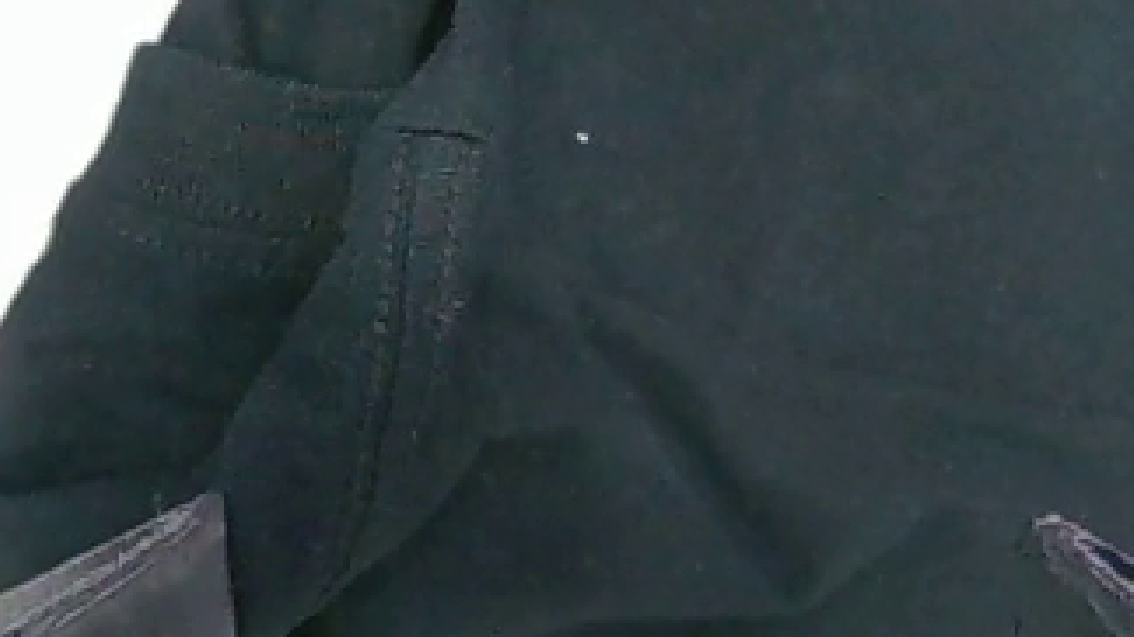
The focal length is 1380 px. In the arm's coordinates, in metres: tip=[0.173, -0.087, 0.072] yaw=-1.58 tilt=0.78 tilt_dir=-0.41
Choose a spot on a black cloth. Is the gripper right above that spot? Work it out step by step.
Black cloth: at (943, 43)
Going straight down, the gripper lands at: (493, 431)
Gap right in the picture ≈ 0.074 m
Gap up in the picture ≈ 0.060 m
Picture right, in the arm's axes = (cos(yaw), sin(yaw)) = (cos(-1.58), sin(-1.58)) = (-0.009, -1.000)
Picture up, in the arm's axes = (-sin(yaw), cos(yaw)) = (1.000, -0.009)
Move = gap right * picture right + gap up * picture up = 0.074 * (-0.009, -1.000) + 0.060 * (1.000, -0.009) = (0.059, -0.075) m
Goal = tip + move = (0.173, -0.087) + (0.059, -0.075) = (0.232, -0.162) m
Length of the move = sqrt(0.059^2 + (-0.075)^2) = 0.095 m
Lined up (within 0.02 m)? 0.095 >= 0.02, so no
